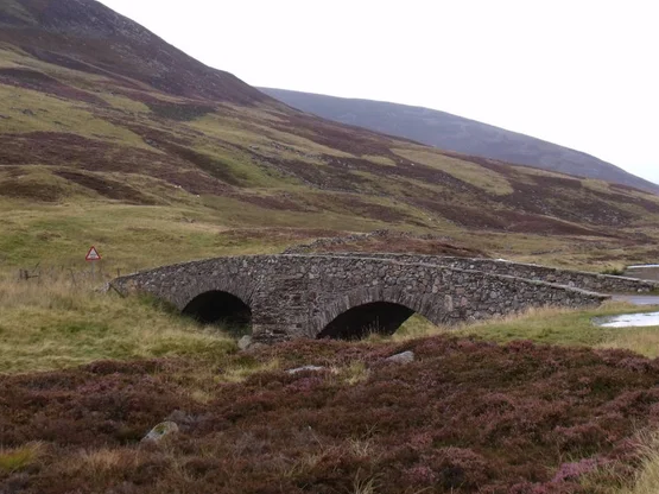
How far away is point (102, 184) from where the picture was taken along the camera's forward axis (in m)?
60.2

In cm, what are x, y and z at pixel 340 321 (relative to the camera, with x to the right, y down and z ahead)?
(43, 295, 2486)

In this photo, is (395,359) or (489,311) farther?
(489,311)

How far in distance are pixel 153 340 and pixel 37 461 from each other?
13.8 metres

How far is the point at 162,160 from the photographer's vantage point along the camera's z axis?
79.9 meters

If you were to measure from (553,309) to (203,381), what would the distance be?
1007cm

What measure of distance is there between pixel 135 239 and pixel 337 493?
3821 cm

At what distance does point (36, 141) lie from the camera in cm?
7335

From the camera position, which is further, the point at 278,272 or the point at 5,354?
the point at 278,272

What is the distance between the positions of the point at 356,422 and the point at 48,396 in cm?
707

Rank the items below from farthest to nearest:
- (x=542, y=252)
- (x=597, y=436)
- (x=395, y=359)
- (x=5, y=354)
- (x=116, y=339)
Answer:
(x=542, y=252) > (x=116, y=339) > (x=5, y=354) > (x=395, y=359) > (x=597, y=436)

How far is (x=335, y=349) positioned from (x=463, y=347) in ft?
17.8

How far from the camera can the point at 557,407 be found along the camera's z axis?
31.1ft

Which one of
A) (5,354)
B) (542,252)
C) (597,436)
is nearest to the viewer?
(597,436)

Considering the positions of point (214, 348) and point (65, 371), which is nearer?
point (65, 371)

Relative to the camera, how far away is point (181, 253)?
41.3 metres

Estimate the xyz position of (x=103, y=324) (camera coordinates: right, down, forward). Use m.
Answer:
(-8.68, 2.99, 24.18)

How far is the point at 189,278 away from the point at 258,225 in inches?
1166

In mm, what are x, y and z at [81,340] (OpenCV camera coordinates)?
(-8613, 3237, 21818)

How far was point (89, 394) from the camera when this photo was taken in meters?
13.7

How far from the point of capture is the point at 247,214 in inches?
2514

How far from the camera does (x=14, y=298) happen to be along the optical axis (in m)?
25.0

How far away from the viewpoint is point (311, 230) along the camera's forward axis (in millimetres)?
51926
